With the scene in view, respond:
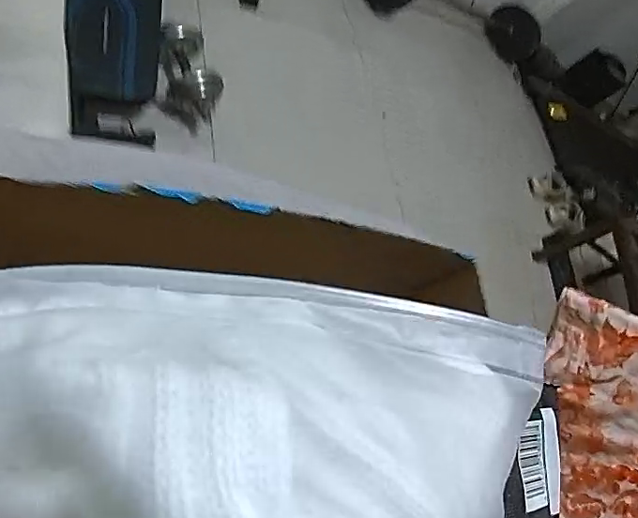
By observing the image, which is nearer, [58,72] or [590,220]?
[58,72]

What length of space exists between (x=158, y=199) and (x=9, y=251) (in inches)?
3.26

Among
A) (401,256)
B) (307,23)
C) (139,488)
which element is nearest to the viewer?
(139,488)

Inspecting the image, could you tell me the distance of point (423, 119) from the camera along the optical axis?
1885mm

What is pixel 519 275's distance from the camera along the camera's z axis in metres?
1.859

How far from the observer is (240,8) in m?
1.625

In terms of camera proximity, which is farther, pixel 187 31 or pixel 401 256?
pixel 187 31

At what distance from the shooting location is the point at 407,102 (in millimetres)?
1876

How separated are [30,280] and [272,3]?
6.028 ft

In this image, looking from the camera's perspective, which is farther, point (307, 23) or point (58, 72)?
point (307, 23)

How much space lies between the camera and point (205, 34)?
1491mm

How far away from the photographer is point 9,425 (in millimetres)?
67

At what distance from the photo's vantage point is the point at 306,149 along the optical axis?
149.9 cm

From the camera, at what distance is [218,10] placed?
1569 mm

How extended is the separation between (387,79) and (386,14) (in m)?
0.389

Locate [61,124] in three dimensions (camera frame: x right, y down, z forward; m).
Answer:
(-0.310, -0.182, 0.665)

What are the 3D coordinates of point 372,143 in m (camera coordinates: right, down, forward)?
(0.165, -0.339, 1.668)

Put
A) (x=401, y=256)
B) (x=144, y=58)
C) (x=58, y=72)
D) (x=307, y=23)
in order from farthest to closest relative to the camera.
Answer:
(x=307, y=23) → (x=144, y=58) → (x=58, y=72) → (x=401, y=256)

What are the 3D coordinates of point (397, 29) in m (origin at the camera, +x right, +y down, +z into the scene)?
(0.338, -0.872, 2.071)

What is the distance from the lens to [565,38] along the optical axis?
254.9cm

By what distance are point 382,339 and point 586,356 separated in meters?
0.910

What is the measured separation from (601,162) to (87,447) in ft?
9.437

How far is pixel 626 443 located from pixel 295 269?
0.768 metres
